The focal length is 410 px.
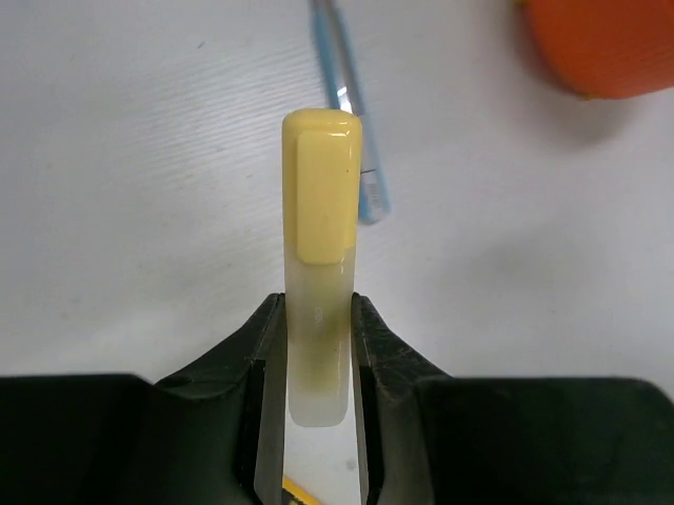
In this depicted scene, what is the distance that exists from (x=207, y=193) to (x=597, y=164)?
0.959 ft

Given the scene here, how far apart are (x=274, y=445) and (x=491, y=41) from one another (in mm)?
291

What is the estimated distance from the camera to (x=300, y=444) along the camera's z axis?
0.247 m

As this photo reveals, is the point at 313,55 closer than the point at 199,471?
No

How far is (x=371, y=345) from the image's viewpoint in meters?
0.095

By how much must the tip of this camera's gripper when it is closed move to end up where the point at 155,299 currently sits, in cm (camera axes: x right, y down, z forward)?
(-9.1, 0.5, 6.6)

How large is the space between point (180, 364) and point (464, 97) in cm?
24.3

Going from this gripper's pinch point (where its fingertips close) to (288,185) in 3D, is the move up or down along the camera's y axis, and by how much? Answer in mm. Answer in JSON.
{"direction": "up", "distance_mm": 37}

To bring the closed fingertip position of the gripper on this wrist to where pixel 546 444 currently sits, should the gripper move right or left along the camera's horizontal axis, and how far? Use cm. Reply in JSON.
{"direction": "right", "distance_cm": 2.1}

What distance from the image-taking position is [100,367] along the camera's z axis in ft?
0.683

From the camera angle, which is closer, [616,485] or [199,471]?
[616,485]

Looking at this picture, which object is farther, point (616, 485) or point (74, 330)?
point (74, 330)

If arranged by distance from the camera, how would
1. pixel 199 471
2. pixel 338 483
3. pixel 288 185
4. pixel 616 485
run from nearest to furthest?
pixel 616 485 → pixel 199 471 → pixel 288 185 → pixel 338 483

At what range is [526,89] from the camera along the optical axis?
11.48 inches

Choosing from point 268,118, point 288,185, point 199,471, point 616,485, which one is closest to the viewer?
point 616,485

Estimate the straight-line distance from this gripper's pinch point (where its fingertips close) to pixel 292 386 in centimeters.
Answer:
3.6

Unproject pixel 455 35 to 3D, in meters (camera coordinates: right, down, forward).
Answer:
(0.076, -0.147, 0.270)

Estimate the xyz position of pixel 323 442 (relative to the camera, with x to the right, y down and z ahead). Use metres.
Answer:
(-0.010, 0.113, 0.252)

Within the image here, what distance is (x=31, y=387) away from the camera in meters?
0.034

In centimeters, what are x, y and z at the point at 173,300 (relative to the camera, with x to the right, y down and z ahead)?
(-8.9, 2.2, 21.9)

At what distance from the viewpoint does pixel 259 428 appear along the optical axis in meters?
0.081

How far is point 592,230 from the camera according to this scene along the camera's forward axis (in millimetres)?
321

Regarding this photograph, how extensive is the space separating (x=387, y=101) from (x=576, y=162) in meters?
0.163

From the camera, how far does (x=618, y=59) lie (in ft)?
0.796

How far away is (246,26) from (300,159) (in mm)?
153

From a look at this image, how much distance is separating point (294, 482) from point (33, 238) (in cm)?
19.4

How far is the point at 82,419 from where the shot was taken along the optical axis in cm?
3.2
